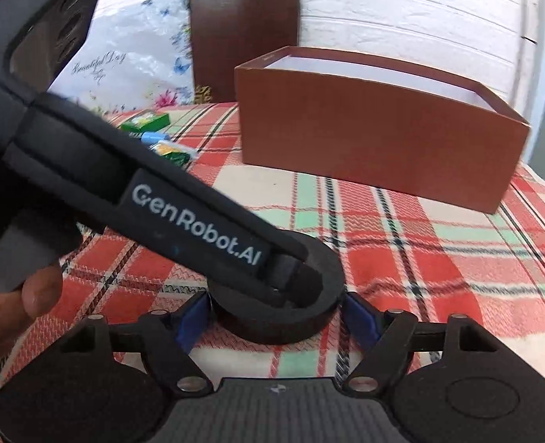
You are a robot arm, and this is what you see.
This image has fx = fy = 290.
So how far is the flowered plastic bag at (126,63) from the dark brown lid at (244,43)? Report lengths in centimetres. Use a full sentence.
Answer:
The actual distance between the flowered plastic bag at (126,63) and the dark brown lid at (244,43) is close to 26 centimetres.
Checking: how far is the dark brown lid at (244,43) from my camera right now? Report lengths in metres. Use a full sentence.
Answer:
Seen from the camera, the dark brown lid at (244,43) lies at a depth of 0.47 metres.
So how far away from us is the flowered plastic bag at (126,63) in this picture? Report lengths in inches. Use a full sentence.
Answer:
The flowered plastic bag at (126,63) sits 20 inches from the camera.
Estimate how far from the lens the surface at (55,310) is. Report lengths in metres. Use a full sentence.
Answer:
The estimated depth of the surface at (55,310) from the camera is 0.15 metres.
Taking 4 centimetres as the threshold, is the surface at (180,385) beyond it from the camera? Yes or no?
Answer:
Yes.
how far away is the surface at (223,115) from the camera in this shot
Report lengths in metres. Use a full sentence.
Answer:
From the viewpoint of this photo, the surface at (223,115) is 0.44 metres away.
